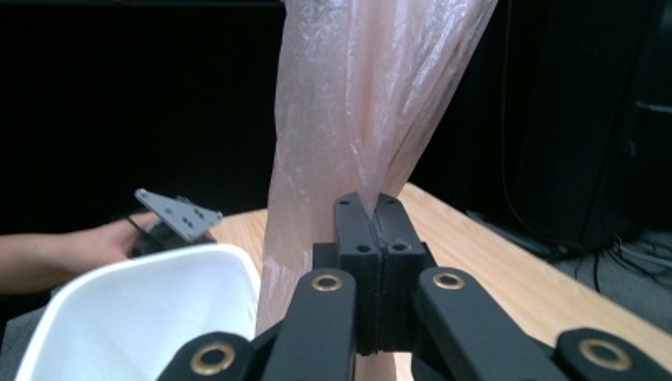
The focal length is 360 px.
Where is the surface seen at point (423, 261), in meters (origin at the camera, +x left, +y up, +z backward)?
(-0.020, -0.016, -0.082)

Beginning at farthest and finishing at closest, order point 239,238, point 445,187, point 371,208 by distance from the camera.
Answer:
point 445,187 → point 239,238 → point 371,208

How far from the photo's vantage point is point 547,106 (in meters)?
1.391

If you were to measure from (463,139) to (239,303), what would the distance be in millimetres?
1415

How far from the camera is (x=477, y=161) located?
1.570m

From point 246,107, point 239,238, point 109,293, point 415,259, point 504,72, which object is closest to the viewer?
point 415,259

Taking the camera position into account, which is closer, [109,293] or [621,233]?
[109,293]

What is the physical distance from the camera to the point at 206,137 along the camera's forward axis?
3.935 feet

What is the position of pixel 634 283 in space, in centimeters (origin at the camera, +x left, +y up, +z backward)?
(-125.7, -39.1, -153.0)

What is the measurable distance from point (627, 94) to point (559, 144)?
0.854 ft

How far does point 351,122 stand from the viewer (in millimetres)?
127

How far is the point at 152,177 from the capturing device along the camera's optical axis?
1180 millimetres

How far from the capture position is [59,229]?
45.03 inches

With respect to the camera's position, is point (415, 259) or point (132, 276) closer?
point (415, 259)

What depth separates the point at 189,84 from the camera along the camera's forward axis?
111.6 centimetres

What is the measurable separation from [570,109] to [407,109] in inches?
60.71

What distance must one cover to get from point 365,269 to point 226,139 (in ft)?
4.009

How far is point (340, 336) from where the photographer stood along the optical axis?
56mm

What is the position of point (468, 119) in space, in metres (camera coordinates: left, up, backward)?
(-0.542, 0.290, -1.490)

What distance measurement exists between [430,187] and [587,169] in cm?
60.3

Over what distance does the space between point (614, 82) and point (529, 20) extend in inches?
14.44

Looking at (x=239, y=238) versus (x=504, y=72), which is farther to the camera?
(x=504, y=72)

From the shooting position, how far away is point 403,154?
0.384ft
